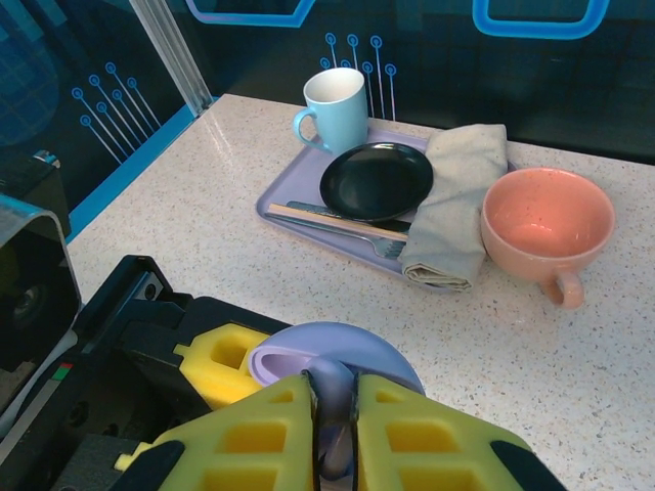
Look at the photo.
Estimate how far from the lens the spot at (x=254, y=352) is.
Answer: It's 10cm away.
For this image, determine the depth of the pink bowl seen at (x=548, y=219).
Answer: Maybe 44cm.
What's the depth to the tray seen at (x=274, y=197)?
Answer: Depth: 58cm.
At what distance from the camera does the mug seen at (x=337, y=107) appear?
Answer: About 52cm from the camera.
Estimate how far from the lens the spot at (x=619, y=192) is.
Answer: Depth: 47cm.
Determine the distance from the pink bowl seen at (x=548, y=219) to the spot at (x=173, y=46).
Answer: Estimated: 70cm.
